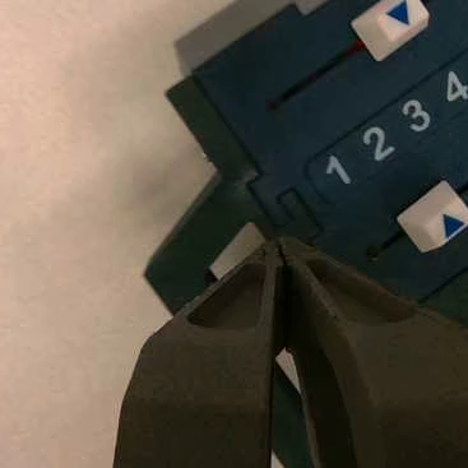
Q: width of the bottom slider near 434,217 in millimeters?
A: 18
Q: the twin top slider near 390,21, width
In millimeters, please.
A: 19
